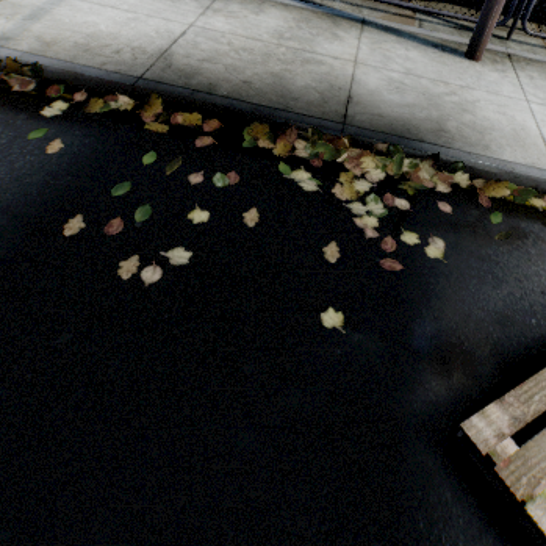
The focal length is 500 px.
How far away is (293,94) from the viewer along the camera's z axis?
445 cm

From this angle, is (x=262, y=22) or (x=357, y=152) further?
(x=262, y=22)

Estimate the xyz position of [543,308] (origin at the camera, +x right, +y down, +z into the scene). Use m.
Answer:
(1.84, 0.23, 3.33)

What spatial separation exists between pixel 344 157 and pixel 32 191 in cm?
238

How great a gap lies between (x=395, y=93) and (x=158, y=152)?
241 centimetres

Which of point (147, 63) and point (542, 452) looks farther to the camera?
point (147, 63)

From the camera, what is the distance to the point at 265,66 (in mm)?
4753

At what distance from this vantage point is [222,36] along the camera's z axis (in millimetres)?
5092

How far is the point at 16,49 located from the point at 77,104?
0.80 meters

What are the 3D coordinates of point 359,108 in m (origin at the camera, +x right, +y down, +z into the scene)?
(0.81, -1.54, 4.42)

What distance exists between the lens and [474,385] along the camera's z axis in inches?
114

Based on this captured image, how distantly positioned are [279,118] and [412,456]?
9.15 feet

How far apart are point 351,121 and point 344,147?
0.28 m

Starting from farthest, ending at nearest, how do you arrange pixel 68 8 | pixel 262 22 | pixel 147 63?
1. pixel 262 22
2. pixel 68 8
3. pixel 147 63

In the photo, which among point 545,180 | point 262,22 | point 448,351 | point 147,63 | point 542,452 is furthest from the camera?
point 262,22

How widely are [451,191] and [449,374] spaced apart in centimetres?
178

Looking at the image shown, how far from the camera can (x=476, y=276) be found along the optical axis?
3.46 m

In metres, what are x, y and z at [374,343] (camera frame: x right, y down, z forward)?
(0.61, 0.39, 3.01)

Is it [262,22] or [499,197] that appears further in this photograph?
[262,22]

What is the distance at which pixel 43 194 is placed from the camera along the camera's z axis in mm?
3507

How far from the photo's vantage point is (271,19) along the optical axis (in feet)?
18.3

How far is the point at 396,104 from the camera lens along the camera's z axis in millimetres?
4576

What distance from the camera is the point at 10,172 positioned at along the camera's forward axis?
3614 millimetres
